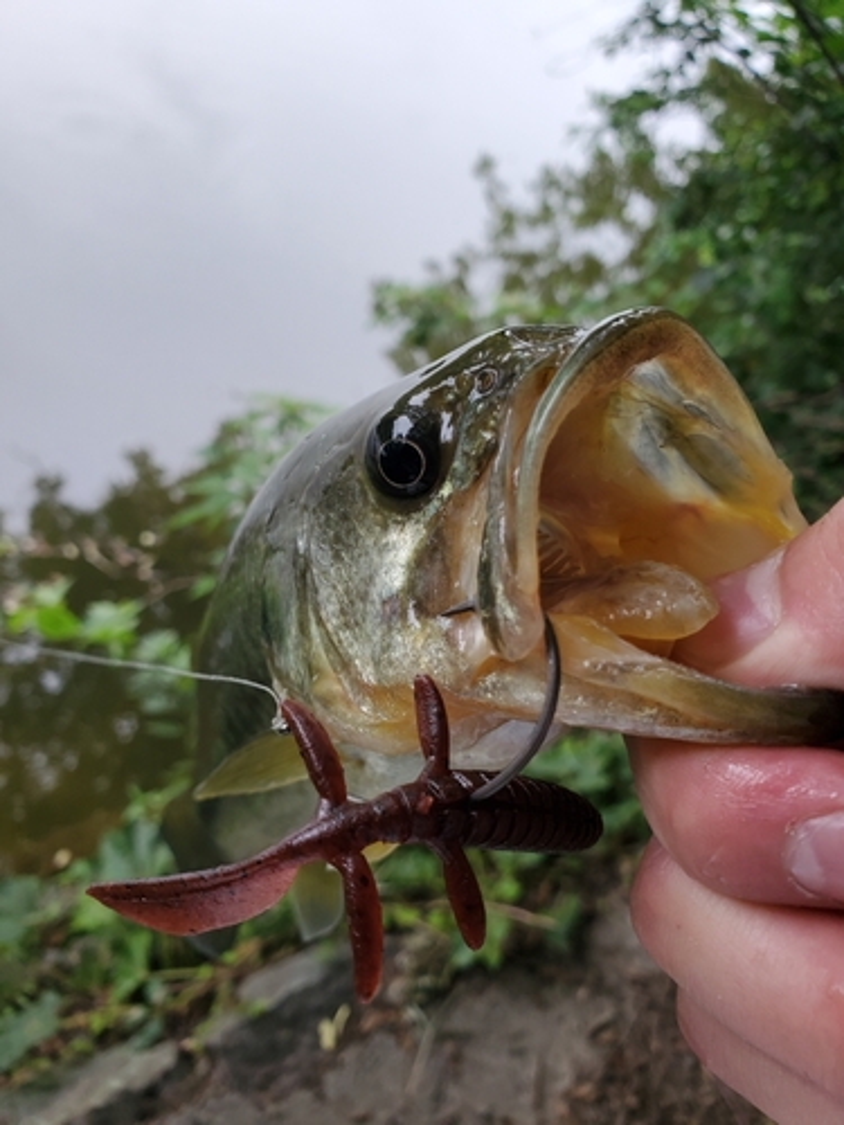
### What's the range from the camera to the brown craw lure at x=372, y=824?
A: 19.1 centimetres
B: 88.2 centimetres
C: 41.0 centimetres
A: 19.1 centimetres

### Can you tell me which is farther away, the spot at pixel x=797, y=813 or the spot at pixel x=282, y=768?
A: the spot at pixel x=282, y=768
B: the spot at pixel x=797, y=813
A: the spot at pixel x=282, y=768

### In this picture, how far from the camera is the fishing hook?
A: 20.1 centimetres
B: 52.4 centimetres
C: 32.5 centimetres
A: 20.1 centimetres

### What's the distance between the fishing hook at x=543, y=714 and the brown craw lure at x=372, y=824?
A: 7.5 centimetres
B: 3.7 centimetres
B: 3.7 centimetres

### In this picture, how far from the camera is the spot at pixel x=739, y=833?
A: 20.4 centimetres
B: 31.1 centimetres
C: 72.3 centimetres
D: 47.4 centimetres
A: 20.4 centimetres

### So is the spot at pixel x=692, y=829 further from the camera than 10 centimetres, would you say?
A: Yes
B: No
A: Yes

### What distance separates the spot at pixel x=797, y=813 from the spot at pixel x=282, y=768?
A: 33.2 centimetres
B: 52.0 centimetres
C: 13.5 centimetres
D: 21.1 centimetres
C: 13.5 centimetres

